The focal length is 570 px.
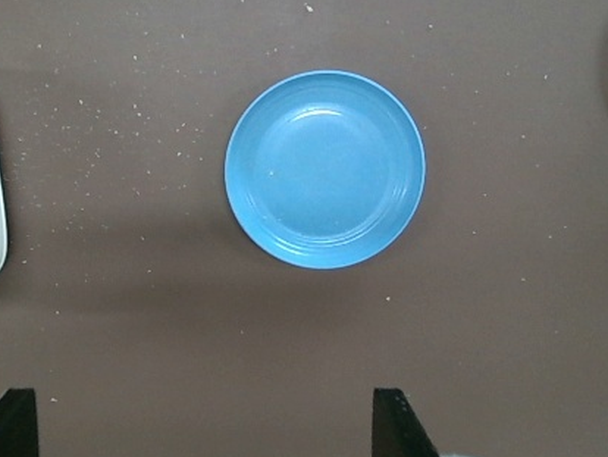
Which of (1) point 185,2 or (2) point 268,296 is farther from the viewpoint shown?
(2) point 268,296

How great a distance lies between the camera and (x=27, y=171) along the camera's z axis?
0.55 metres

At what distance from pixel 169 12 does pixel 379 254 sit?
1.078 ft

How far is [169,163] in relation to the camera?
0.57 metres

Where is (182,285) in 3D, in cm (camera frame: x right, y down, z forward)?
(-12.9, 6.0, 60.0)

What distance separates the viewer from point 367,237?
1.943 feet

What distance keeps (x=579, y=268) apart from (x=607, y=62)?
8.51 inches

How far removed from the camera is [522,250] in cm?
63.4

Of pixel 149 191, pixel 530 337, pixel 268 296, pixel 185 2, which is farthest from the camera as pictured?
pixel 530 337

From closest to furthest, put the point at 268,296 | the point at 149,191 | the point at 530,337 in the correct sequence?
the point at 149,191, the point at 268,296, the point at 530,337

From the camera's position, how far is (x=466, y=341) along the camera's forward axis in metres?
0.65

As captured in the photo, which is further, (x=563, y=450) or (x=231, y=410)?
(x=563, y=450)

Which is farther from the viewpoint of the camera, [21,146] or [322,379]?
[322,379]

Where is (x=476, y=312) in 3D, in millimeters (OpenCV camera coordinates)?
(184, 89, 644)

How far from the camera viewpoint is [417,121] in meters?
0.59

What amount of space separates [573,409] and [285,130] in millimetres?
452

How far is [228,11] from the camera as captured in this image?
542 millimetres

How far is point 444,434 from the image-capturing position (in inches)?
26.51

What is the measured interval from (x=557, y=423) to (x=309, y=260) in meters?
0.35

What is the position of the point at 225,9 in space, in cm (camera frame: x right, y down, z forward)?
(-7.7, -21.5, 54.1)

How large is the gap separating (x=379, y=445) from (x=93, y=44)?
50.5cm

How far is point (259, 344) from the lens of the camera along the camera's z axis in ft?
2.05
